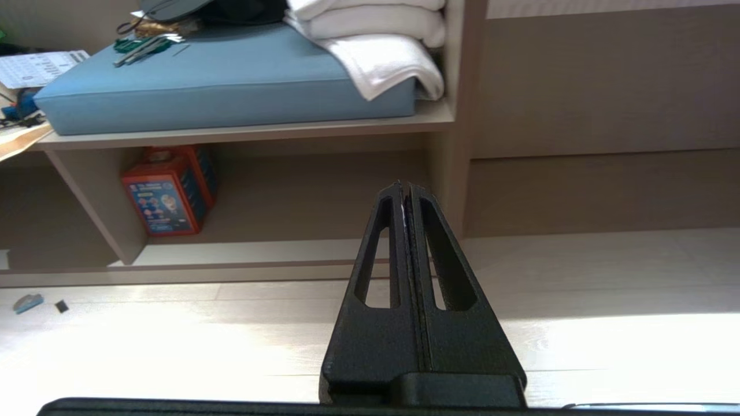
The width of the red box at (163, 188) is 16 cm.
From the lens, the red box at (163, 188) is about 91 cm away.
